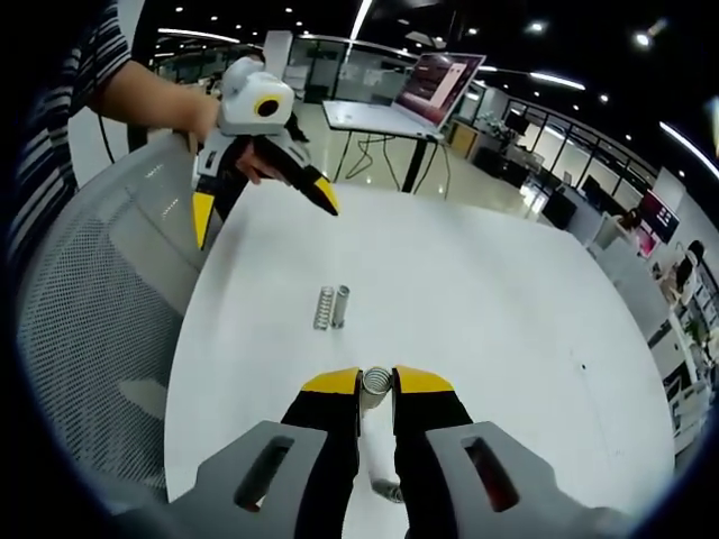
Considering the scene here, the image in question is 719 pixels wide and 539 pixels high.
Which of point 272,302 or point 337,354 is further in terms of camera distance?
point 272,302

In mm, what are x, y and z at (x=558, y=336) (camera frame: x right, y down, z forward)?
(340, 123, 311)

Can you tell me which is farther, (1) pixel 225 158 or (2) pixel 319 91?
(2) pixel 319 91

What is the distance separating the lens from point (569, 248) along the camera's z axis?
0.635 m

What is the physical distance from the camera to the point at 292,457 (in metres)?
0.044

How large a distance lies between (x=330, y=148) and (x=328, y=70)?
2559mm

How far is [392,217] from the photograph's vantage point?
453mm

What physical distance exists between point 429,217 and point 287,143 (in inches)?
13.27

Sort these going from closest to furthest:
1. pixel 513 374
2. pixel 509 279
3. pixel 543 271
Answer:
1. pixel 513 374
2. pixel 509 279
3. pixel 543 271

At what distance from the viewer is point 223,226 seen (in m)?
0.336

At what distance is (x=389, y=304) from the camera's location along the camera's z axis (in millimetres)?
293

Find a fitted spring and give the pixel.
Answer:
(388, 490)

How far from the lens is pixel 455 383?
22.8 cm

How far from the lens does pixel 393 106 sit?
661mm

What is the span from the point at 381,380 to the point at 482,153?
193.78 inches

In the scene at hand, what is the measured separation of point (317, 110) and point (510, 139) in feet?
12.768

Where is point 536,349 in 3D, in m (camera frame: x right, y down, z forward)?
(0.257, 0.126, 0.281)

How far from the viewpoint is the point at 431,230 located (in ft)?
1.477
